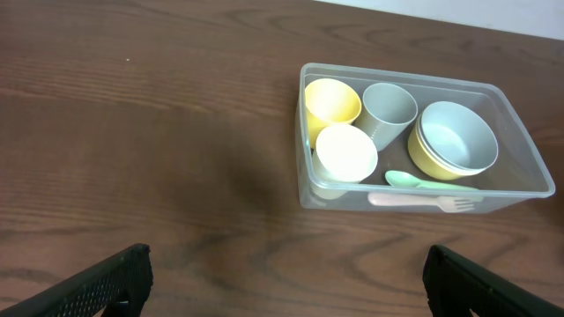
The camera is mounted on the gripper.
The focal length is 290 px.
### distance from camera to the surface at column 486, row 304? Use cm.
about 7 cm

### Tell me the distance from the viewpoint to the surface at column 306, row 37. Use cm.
about 57 cm

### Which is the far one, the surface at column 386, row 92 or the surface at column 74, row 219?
the surface at column 386, row 92

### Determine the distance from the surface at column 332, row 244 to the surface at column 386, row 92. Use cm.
about 23 cm

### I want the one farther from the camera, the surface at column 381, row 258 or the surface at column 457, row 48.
the surface at column 457, row 48

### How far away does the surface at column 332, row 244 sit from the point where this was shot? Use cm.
about 37 cm

